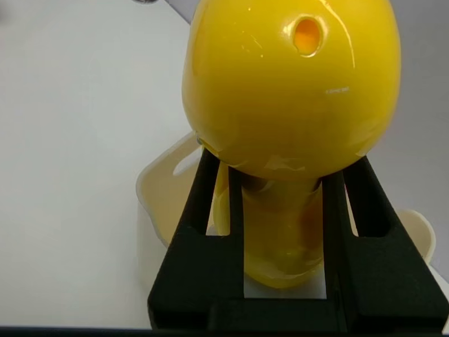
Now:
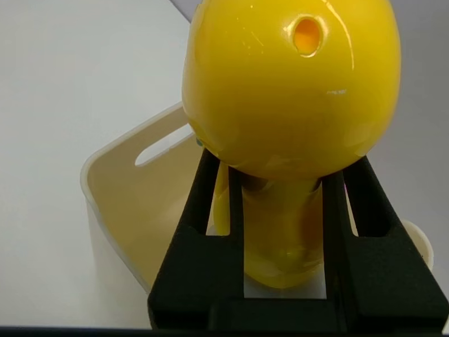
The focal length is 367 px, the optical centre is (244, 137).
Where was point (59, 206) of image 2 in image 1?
[95, 213]
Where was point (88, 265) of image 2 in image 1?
[125, 264]
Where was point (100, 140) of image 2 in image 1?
[126, 151]
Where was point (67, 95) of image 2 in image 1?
[92, 111]
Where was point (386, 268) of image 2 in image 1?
on the gripper
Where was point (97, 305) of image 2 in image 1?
[136, 299]
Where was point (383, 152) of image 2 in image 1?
[386, 147]
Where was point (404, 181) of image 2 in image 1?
[407, 173]
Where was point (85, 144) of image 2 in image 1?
[113, 156]
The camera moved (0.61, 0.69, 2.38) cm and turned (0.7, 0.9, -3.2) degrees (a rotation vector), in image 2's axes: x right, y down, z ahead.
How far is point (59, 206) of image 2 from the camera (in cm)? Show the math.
Same point in image 1: (95, 213)
Lens distortion: small
Without the rotation = (95, 213) rotated by (-0.7, -0.9, 3.2) degrees = (84, 210)
Shift in x = 84 - 59 = 25 px
Pixels from centre = 84 - 244 = -160 px
Depth = (focal length · move right - pixels from centre · move ahead) / shift = (367 · 0.61 - (-160) · 2.38) / 25 = (223.87 - (-380.8)) / 25 = 604.67 / 25 = 24.2 cm
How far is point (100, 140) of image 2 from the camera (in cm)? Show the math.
Same point in image 1: (126, 151)
Lens distortion: small
Without the rotation = (126, 151) rotated by (-0.7, -0.9, 3.2) degrees = (119, 149)
Shift in x = 119 - 100 = 19 px
Pixels from centre = 119 - 244 = -125 px
Depth = (focal length · move right - pixels from centre · move ahead) / shift = (367 · 0.61 - (-125) · 2.38) / 19 = (223.87 - (-297.5)) / 19 = 521.37 / 19 = 27.4 cm
